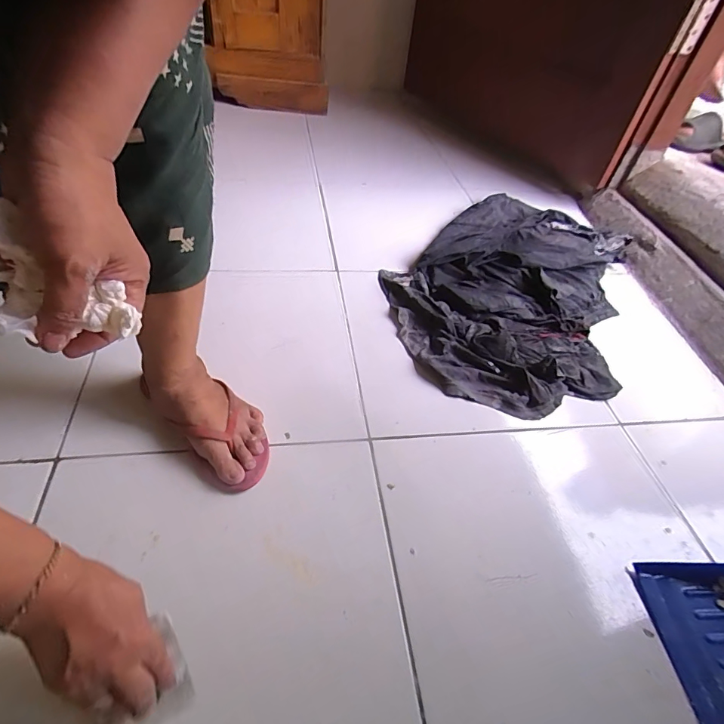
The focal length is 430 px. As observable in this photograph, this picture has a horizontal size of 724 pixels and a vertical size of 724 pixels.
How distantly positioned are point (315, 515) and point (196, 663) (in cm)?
18.5

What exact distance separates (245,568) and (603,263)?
91.2 cm

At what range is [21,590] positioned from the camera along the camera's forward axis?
277 mm

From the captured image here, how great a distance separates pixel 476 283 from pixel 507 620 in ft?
1.870

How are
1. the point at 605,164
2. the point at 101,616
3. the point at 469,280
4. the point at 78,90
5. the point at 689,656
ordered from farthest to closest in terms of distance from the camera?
the point at 605,164 > the point at 469,280 > the point at 689,656 > the point at 101,616 > the point at 78,90

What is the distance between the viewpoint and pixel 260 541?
0.475 m

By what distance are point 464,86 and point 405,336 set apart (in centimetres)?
99.8

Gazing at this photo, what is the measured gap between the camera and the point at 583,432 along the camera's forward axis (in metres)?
0.669

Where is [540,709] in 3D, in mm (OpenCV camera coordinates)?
(168, 329, 396)

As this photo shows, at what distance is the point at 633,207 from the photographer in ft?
3.375

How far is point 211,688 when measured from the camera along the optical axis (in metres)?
0.380

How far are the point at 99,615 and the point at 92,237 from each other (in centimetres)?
27.6

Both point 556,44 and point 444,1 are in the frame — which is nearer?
point 556,44

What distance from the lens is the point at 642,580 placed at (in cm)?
49.4

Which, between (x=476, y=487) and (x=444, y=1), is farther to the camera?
(x=444, y=1)

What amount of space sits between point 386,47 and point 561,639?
65.10 inches

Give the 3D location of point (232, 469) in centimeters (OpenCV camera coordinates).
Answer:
(-15.8, 13.2, 51.1)

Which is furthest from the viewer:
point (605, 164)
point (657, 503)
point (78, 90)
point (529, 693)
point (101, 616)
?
point (605, 164)

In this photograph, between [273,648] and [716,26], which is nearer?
[273,648]

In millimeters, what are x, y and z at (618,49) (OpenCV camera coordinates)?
(555, -675, 970)

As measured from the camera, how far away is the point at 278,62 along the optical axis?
131.0 cm

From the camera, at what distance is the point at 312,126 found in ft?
4.406

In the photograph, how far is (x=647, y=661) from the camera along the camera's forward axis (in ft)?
1.426
